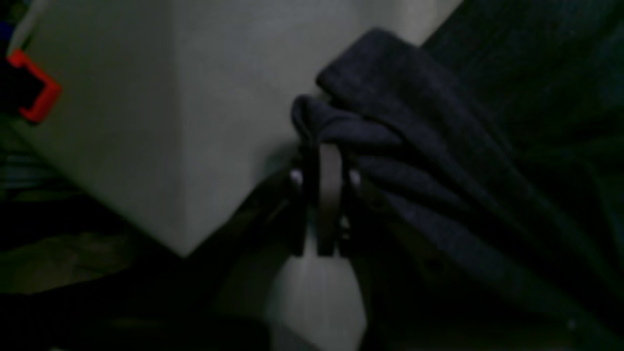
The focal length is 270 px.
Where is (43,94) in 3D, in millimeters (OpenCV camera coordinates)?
(-175, -54, 166)

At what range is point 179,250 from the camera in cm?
16.5

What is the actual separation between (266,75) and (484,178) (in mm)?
141

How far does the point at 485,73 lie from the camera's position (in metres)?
0.152

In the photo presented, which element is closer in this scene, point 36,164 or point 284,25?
point 284,25

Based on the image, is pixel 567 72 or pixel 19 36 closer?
pixel 567 72

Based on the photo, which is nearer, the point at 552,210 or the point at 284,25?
the point at 552,210

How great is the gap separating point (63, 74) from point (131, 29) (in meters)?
0.055

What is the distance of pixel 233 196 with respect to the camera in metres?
0.164

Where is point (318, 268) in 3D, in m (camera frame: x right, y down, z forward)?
(0.001, 0.055, 0.161)

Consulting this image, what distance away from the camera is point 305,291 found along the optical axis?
0.528ft

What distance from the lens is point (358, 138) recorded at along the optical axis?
0.141 m

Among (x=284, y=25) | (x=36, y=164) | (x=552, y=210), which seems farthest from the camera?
(x=36, y=164)

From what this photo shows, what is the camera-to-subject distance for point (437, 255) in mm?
63

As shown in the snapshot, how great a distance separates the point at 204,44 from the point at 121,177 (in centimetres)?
10.0

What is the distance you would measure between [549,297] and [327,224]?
0.143 metres

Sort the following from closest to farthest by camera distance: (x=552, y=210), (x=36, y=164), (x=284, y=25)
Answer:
(x=552, y=210) → (x=284, y=25) → (x=36, y=164)

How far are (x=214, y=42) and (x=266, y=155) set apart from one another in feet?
0.263

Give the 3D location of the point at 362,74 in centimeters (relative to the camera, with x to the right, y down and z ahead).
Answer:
(2.5, -5.8, 14.8)

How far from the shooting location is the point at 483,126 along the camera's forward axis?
0.481 feet

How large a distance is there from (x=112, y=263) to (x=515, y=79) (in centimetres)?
123.4

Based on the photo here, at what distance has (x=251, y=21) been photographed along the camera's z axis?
167 mm

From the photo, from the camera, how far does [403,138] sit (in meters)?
0.147
